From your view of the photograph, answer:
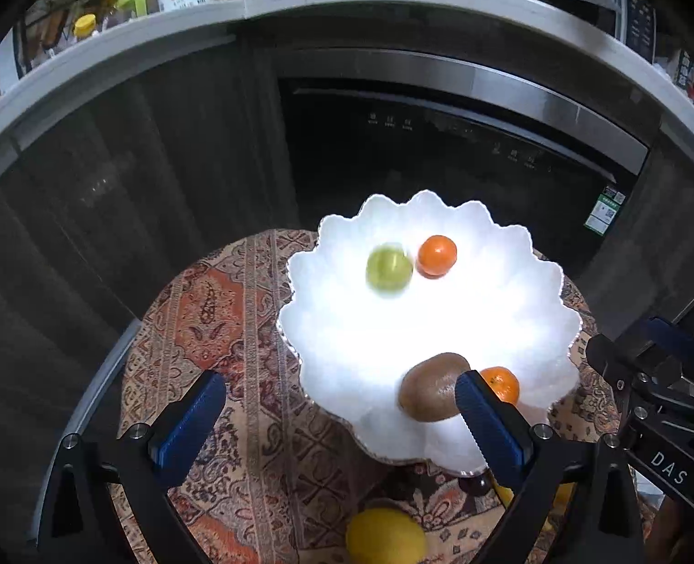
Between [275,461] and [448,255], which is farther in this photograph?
[448,255]

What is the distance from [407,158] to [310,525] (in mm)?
491

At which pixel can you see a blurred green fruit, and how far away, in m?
(389, 270), 0.269 m

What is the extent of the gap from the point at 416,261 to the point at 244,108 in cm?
40.0

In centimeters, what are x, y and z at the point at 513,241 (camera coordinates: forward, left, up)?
(28.4, -19.2, 4.8)

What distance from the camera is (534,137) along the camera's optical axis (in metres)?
0.289

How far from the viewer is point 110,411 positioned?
314 mm

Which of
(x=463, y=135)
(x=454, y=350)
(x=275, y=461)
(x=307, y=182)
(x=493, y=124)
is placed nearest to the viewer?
(x=275, y=461)

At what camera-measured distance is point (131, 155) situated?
26.0 cm

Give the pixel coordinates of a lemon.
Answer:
[384, 542]

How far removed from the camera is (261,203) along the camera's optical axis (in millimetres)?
572

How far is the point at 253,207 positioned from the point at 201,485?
1.658ft

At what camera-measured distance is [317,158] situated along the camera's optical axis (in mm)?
497

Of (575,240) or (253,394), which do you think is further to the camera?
(575,240)

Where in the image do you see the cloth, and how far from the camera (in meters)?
(261, 439), 0.217 meters

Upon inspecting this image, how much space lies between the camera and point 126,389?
23.5 centimetres

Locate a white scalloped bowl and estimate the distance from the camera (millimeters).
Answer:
[435,320], 287 millimeters

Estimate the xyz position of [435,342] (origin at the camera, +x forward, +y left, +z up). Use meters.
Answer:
(0.272, -0.090, -0.061)

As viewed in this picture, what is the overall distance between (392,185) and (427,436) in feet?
1.326

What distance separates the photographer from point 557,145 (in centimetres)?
27.7

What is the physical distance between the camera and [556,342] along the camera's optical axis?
216 mm

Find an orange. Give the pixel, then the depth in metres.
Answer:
(437, 255), 0.284 metres

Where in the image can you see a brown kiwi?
(430, 386)
